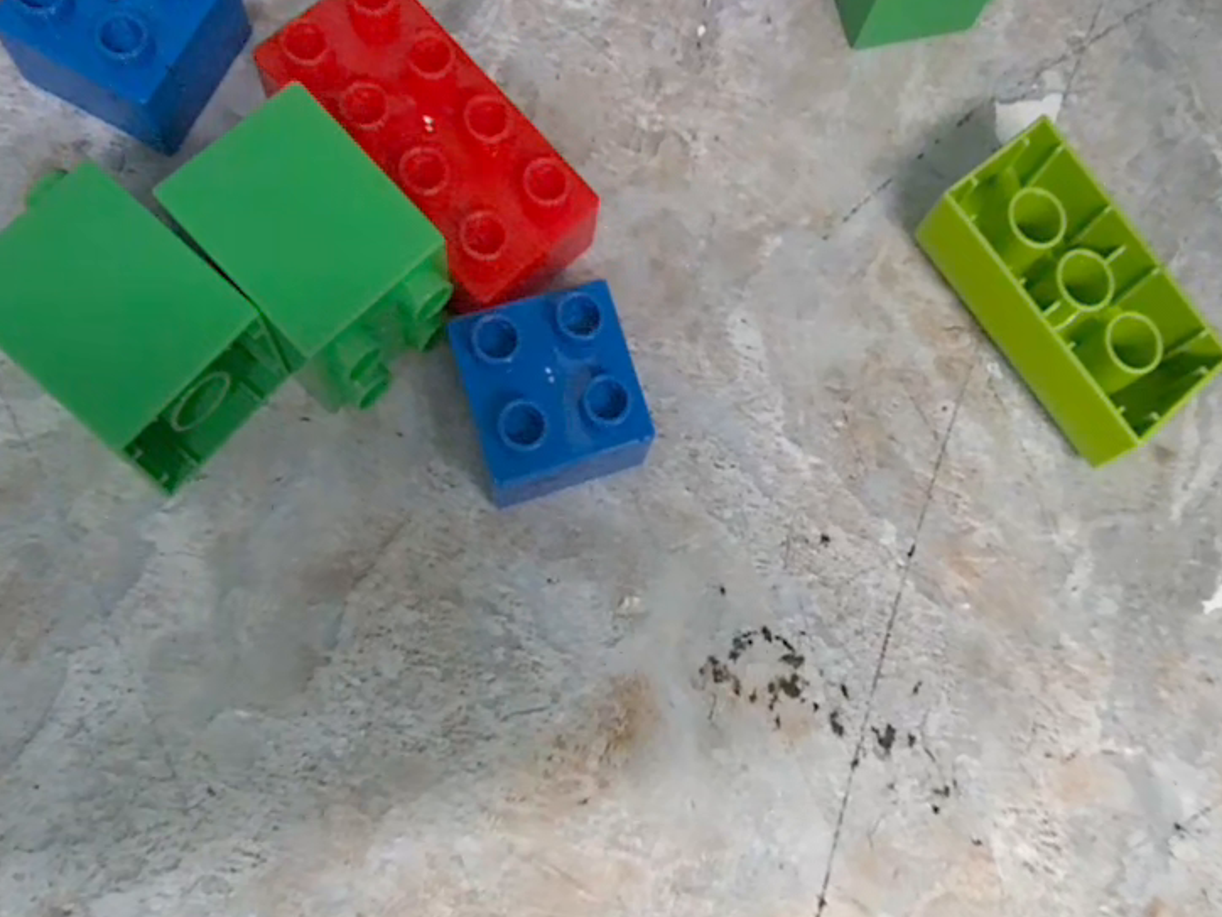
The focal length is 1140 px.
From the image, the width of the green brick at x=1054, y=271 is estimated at 39 mm.
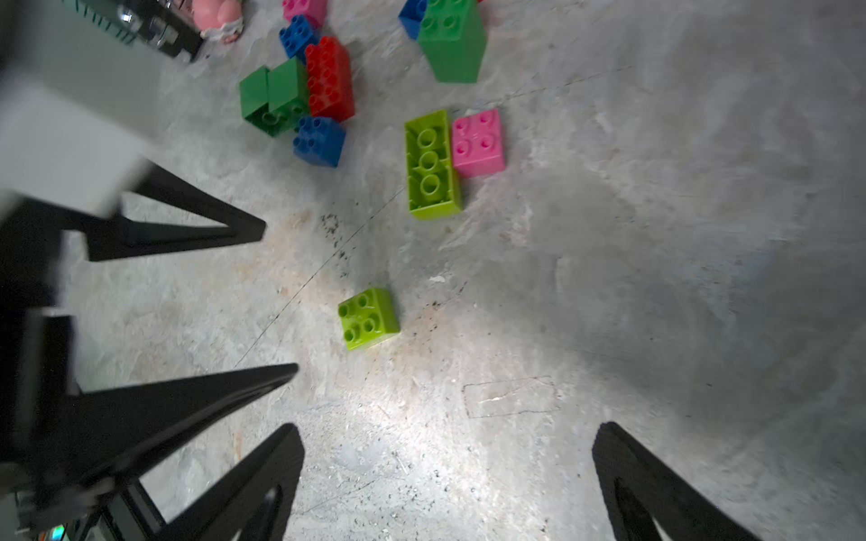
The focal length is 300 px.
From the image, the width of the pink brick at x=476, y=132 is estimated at 32 mm.
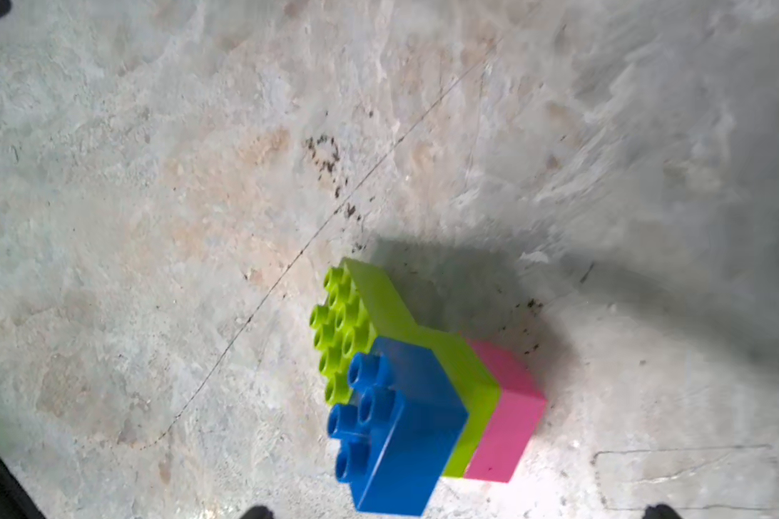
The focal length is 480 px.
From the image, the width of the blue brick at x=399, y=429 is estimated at 35 mm.
